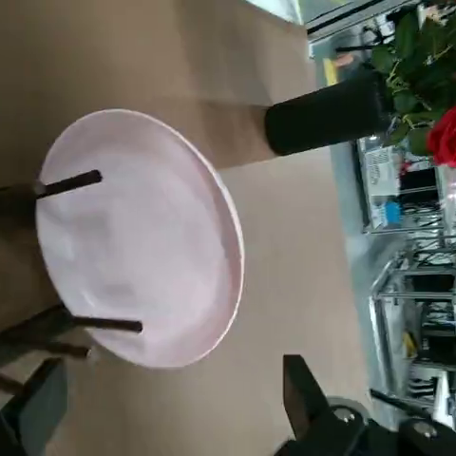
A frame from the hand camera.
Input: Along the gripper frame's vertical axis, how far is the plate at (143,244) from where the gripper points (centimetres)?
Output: 3.1 up
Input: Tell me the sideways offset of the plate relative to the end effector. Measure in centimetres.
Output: 3.1 left
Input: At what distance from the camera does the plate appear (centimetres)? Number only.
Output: 26.3
